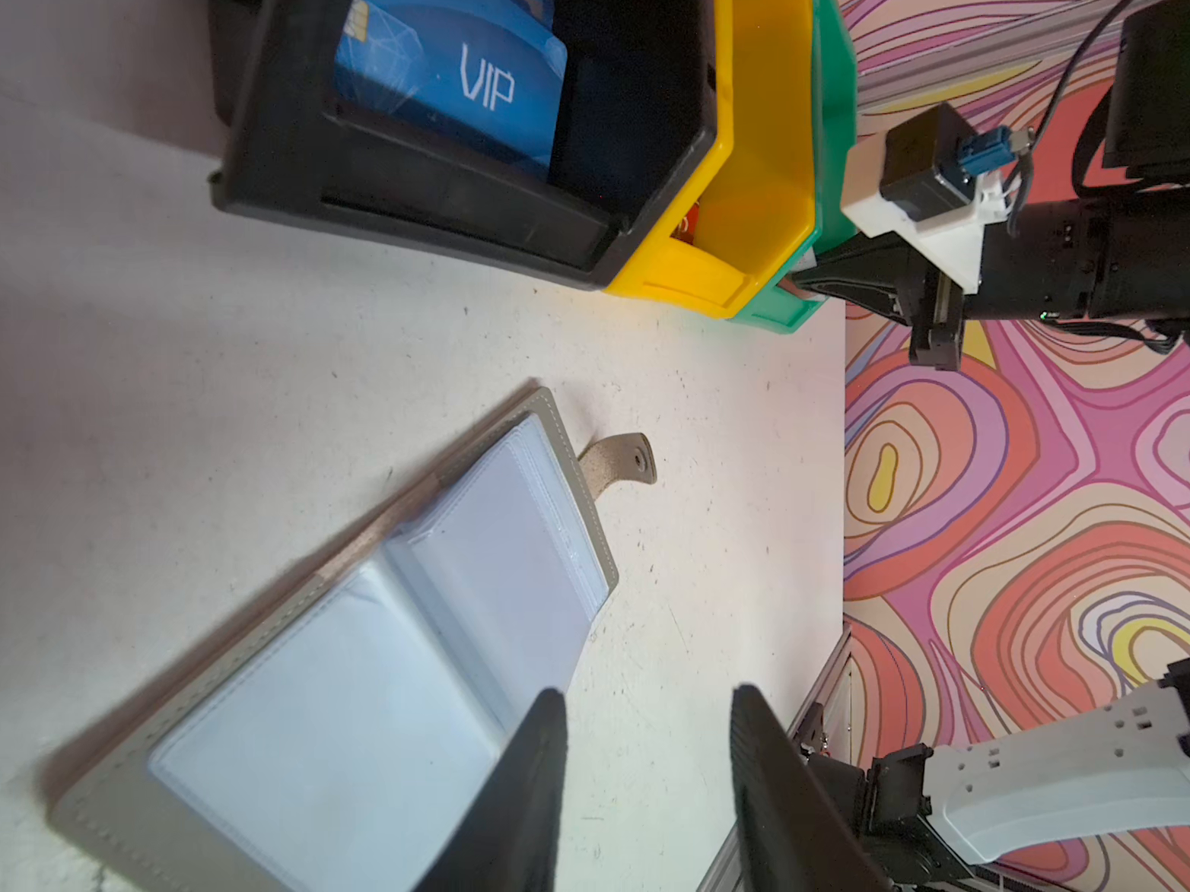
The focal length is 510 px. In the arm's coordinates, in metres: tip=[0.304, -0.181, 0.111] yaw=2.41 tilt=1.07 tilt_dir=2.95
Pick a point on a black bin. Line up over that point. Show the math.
Black bin: pixel (332, 167)
Where the gripper would land: (363, 624)
Offset right in the picture ≈ -0.024 m
Offset up in the picture ≈ 0.102 m
Picture right, in the arm's axes = (cos(yaw), sin(yaw)) = (cos(2.41), sin(2.41)) = (-0.744, 0.668)
Picture up, in the arm's axes = (-sin(yaw), cos(yaw)) = (-0.668, -0.744)
Move = offset right * picture right + offset up * picture up = -0.024 * (-0.744, 0.668) + 0.102 * (-0.668, -0.744) = (-0.050, -0.092) m
Goal = tip + move = (0.304, -0.181) + (-0.050, -0.092) = (0.254, -0.273) m
Length of the move = sqrt((-0.050)^2 + (-0.092)^2) = 0.105 m
Already lined up (within 0.02 m)? 0.105 >= 0.02, so no
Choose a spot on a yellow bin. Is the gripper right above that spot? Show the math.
Yellow bin: pixel (753, 186)
Where the gripper would land: (363, 624)
Offset right in the picture ≈ 0.186 m
Offset up in the picture ≈ 0.175 m
Picture right, in the arm's axes = (cos(yaw), sin(yaw)) = (cos(2.41), sin(2.41)) = (-0.744, 0.668)
Picture up, in the arm's axes = (-sin(yaw), cos(yaw)) = (-0.668, -0.744)
Move = offset right * picture right + offset up * picture up = 0.186 * (-0.744, 0.668) + 0.175 * (-0.668, -0.744) = (-0.255, -0.006) m
Goal = tip + move = (0.304, -0.181) + (-0.255, -0.006) = (0.049, -0.187) m
Length of the move = sqrt((-0.255)^2 + (-0.006)^2) = 0.255 m
Lined up (within 0.02 m)? 0.255 >= 0.02, so no
